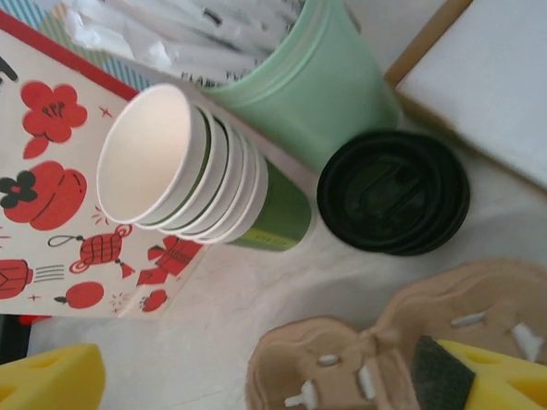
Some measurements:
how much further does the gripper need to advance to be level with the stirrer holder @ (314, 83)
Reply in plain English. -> 6.9 inches or so.
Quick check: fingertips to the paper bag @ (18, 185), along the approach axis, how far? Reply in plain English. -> 6.5 inches from the fingertips.
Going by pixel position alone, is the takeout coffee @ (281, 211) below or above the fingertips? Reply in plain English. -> In the image, the takeout coffee @ (281, 211) is above the fingertips.
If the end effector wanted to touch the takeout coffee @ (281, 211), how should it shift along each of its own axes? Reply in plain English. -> The gripper should go 0.8 inches right, 1.8 inches down and 7.7 inches forward.
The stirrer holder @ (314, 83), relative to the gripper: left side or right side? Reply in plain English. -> From what I can see, right.
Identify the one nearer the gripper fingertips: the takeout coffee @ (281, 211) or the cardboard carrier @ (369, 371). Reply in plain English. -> That would be the cardboard carrier.
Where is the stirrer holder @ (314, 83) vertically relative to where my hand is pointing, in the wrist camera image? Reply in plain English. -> Shift 2.0 inches up to line up.
